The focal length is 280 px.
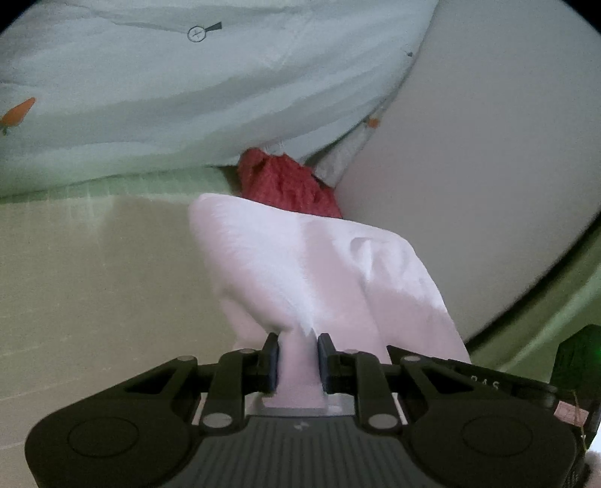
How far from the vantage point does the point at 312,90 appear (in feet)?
1.41

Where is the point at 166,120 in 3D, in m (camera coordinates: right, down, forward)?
(-0.203, -0.218, 0.313)

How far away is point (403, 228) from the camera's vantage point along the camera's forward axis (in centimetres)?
56.5

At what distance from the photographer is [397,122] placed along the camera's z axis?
511mm

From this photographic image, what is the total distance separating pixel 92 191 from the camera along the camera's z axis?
27.6 cm

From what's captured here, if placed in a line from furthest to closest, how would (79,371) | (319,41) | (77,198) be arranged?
1. (319,41)
2. (77,198)
3. (79,371)

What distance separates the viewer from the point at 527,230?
0.41 m

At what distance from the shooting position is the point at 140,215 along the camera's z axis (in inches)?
12.09

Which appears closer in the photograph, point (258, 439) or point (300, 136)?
point (258, 439)

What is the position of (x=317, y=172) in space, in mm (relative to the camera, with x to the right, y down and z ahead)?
(14, -239, 619)

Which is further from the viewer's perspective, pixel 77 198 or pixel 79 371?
pixel 77 198

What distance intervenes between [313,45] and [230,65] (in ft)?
0.46

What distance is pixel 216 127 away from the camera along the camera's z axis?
394 mm

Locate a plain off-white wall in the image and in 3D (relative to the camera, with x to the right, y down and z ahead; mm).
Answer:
[488, 150], at (338, -237, 418)

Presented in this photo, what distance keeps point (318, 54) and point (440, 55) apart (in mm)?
288

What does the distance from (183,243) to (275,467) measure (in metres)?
0.33

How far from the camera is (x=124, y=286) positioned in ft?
0.76

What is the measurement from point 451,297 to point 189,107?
1.919 feet
